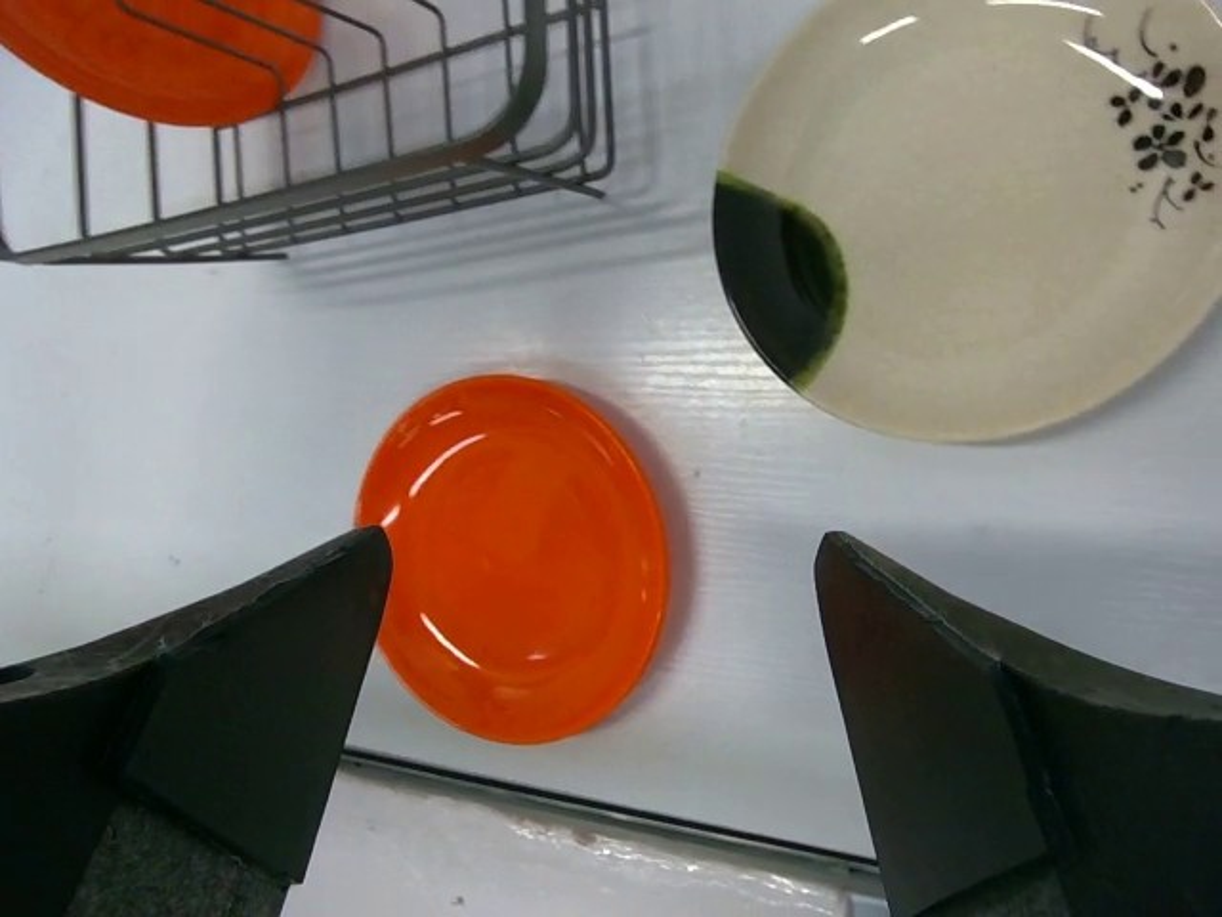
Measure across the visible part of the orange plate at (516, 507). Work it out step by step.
Real size ~ 14.9 cm
Edges: (483, 377), (550, 740)
Size in pixels = sqrt((550 - 483)**2 + (740 - 377)**2) = 369 px
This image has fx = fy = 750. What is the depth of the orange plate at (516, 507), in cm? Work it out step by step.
Distance = focal length * real size / size in pixels = 750 * 14.9 / 369 = 30.3 cm
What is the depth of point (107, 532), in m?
0.44
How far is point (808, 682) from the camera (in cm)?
27.2
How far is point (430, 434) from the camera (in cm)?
32.3
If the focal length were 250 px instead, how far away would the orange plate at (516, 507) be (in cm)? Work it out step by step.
Distance = focal length * real size / size in pixels = 250 * 14.9 / 369 = 10.1 cm
